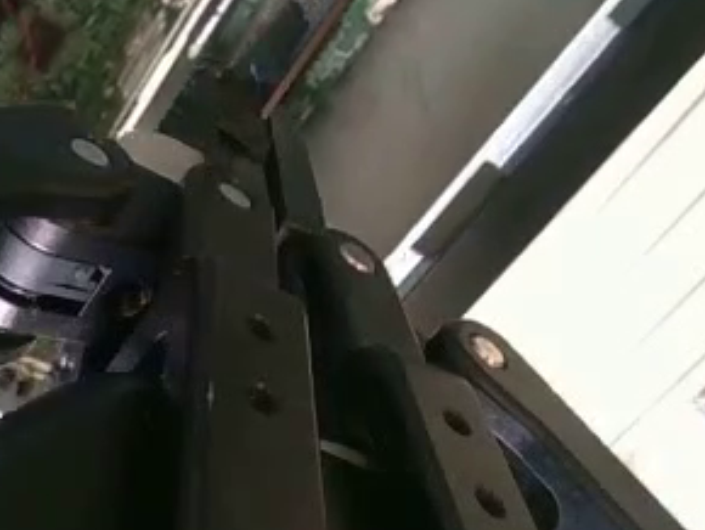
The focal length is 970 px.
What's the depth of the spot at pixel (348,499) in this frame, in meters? About 0.089 m
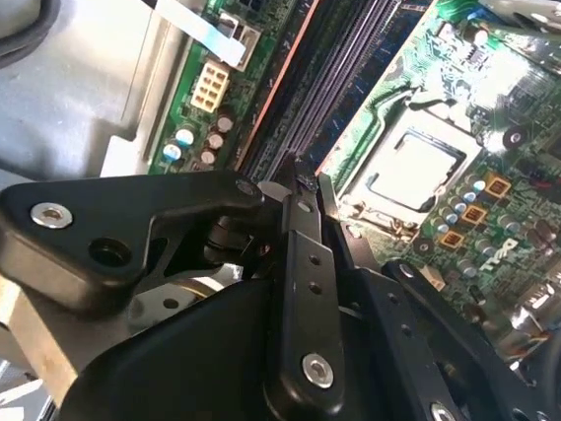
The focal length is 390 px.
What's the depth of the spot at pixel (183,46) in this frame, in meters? About 0.172 m
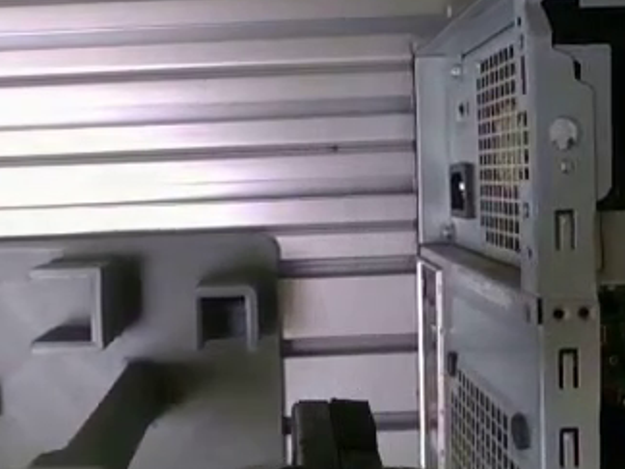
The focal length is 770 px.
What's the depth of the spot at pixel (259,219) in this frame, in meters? About 0.378 m
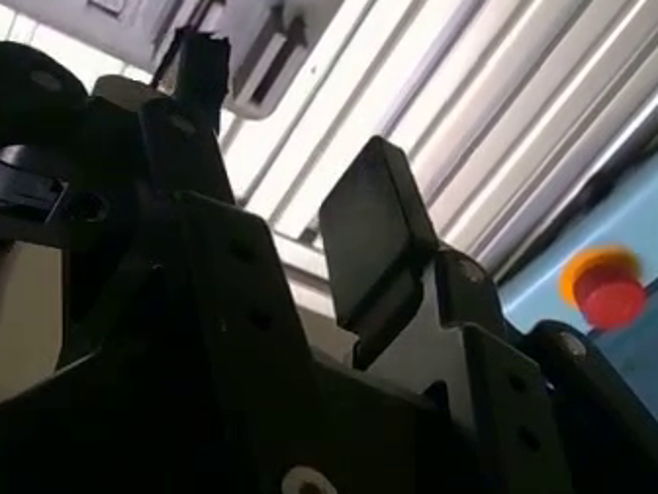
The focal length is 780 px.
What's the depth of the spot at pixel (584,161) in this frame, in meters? About 0.371 m
